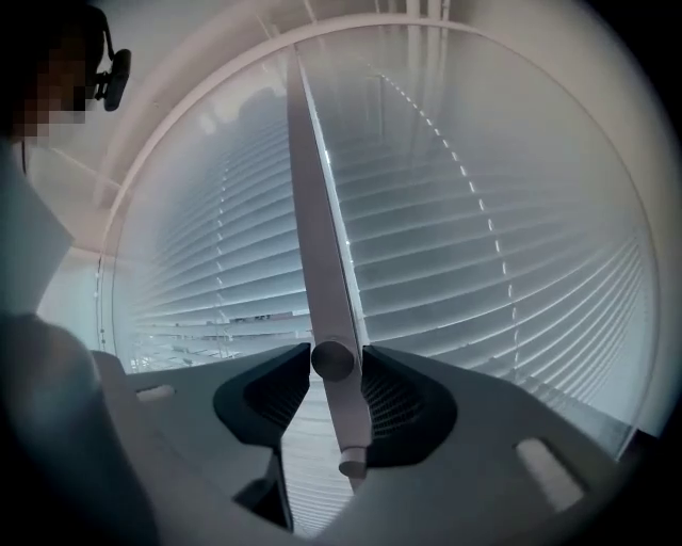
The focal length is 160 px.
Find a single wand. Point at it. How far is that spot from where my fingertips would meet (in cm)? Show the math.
Where the fingertips would meet: at (330, 344), depth ≈ 10.7 cm
Single wand: at (319, 235), depth ≈ 12.0 cm
Ahead = object depth - fingertip depth = 12.0 - 10.7 = 1.3 cm
Right of the fingertips ≈ -0.9 cm
Down from the fingertips ≈ -7.8 cm
Distance = √(ahead² + right² + down²) = √(1.3² + (-0.9)² + (-7.8)²) = 8.0 cm
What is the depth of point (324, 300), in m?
0.11
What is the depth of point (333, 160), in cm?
19.0
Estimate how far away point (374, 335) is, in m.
0.15
